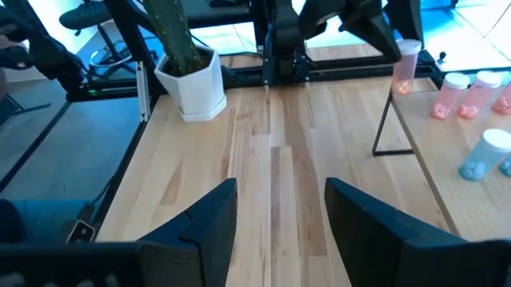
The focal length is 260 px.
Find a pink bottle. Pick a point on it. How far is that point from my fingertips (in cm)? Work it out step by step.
Where the fingertips would meet: pixel (286, 187), depth ~ 10.9 cm
Pink bottle: pixel (457, 80), depth ~ 32.2 cm
Ahead = object depth - fingertip depth = 32.2 - 10.9 = 21.3 cm
Right of the fingertips ~ 23.5 cm
Down from the fingertips ~ -9.7 cm
Total distance = sqrt(ahead**2 + right**2 + down**2) = sqrt(21.3**2 + 23.5**2 + (-9.7)**2) = 33.2 cm
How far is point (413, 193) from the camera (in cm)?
45.1
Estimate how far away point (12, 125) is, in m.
2.080
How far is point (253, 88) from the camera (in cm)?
70.7
